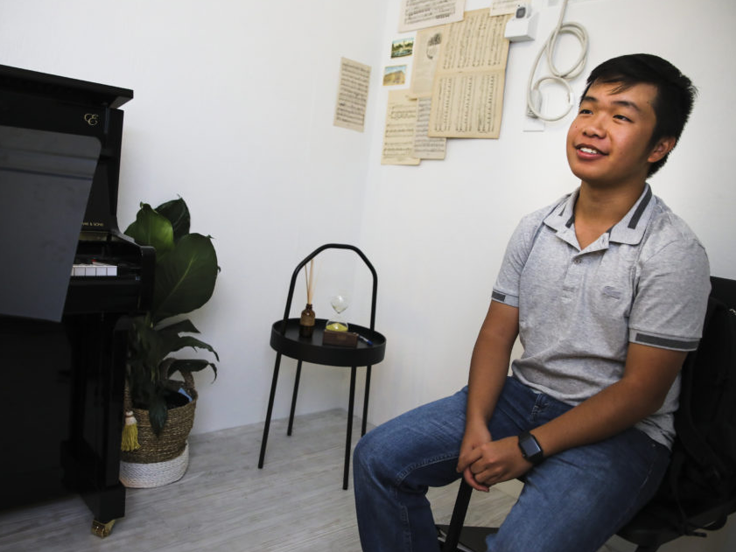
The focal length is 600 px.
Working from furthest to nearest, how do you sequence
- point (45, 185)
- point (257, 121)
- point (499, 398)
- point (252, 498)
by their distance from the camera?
point (257, 121)
point (252, 498)
point (499, 398)
point (45, 185)

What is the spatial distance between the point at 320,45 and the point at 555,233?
4.97 ft

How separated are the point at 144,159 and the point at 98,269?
751mm

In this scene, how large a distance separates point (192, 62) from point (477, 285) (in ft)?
4.45

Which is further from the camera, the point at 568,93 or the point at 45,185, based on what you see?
the point at 568,93

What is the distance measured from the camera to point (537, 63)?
2.20 m

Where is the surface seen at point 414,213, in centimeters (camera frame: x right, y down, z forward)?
(20, -28, 265)

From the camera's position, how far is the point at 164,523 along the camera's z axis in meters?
1.82

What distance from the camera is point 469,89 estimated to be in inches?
94.5

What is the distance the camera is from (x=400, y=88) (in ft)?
8.82

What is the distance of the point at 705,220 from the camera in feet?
6.00

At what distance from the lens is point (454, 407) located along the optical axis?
1524mm

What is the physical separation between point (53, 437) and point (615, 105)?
1.80m

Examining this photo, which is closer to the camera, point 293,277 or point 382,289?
point 293,277

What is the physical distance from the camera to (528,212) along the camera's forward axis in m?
2.22

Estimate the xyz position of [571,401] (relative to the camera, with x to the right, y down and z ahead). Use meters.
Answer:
(0.46, 0.29, 1.40)

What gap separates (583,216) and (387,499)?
815mm

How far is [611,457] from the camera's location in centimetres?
127

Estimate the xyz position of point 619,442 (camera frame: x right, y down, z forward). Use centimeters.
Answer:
(53, 35, 131)

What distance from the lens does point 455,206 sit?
2488 mm

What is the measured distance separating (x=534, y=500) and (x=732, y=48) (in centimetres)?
142

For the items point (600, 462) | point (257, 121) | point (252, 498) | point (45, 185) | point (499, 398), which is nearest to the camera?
point (45, 185)

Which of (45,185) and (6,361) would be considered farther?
(6,361)
